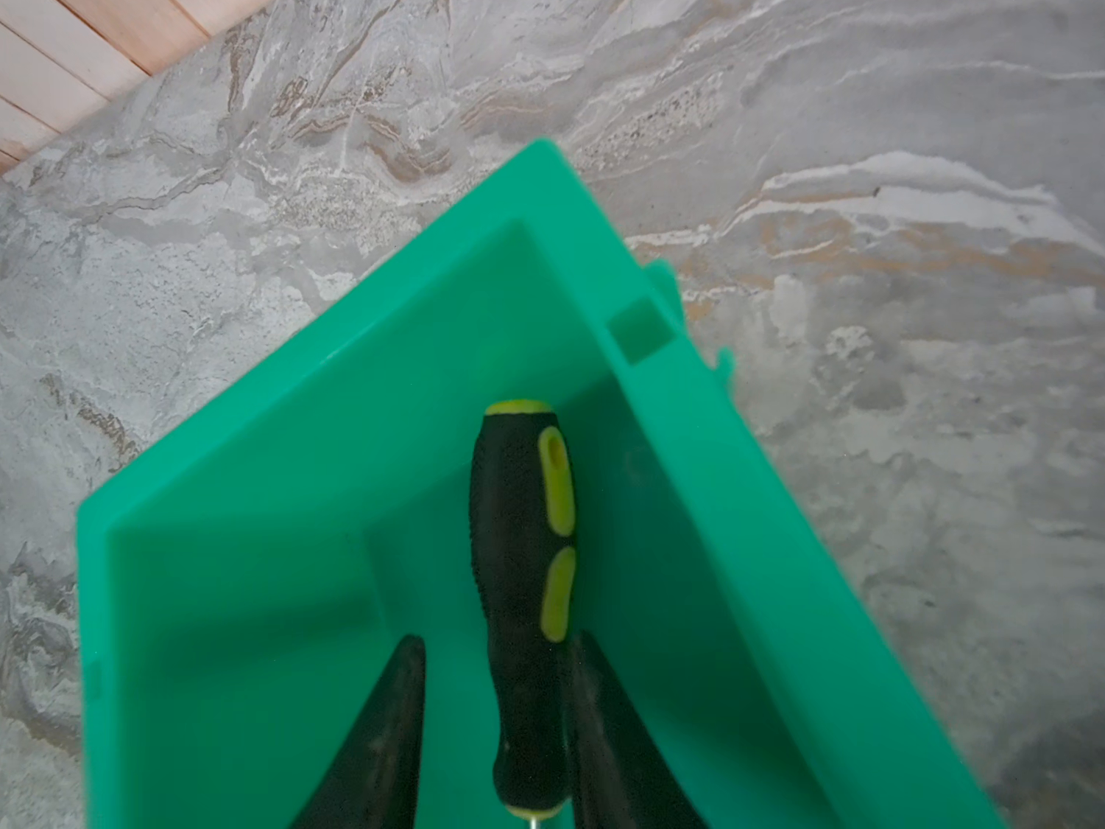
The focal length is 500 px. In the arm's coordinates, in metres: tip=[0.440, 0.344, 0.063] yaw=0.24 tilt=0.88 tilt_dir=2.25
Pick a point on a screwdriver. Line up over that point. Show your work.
Screwdriver: at (520, 557)
Where the gripper would land: (519, 647)
Gap right in the picture: about 0.002 m
Gap up in the picture: about 0.017 m
Picture right, in the arm's axes = (cos(yaw), sin(yaw)) = (cos(0.24), sin(0.24)) = (0.971, 0.238)
Picture up, in the arm's axes = (-sin(yaw), cos(yaw)) = (-0.238, 0.971)
Move = gap right * picture right + gap up * picture up = 0.002 * (0.971, 0.238) + 0.017 * (-0.238, 0.971) = (-0.002, 0.017) m
New position = tip + move = (0.440, 0.344) + (-0.002, 0.017) = (0.438, 0.361) m
Distance to move = sqrt((-0.002)^2 + 0.017^2) = 0.017 m
Lined up already (within 0.02 m)? 0.017 < 0.02, so yes
